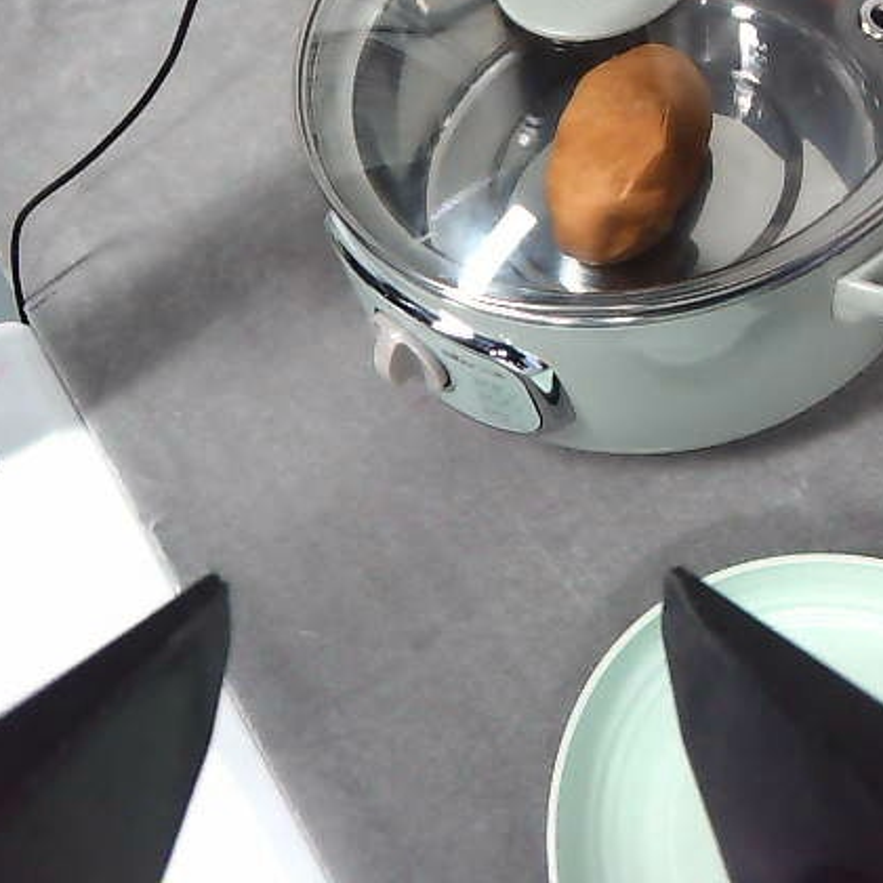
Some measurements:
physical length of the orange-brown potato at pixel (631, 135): 89 millimeters
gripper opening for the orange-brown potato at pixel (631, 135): 60 millimeters
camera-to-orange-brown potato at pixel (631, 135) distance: 359 millimeters
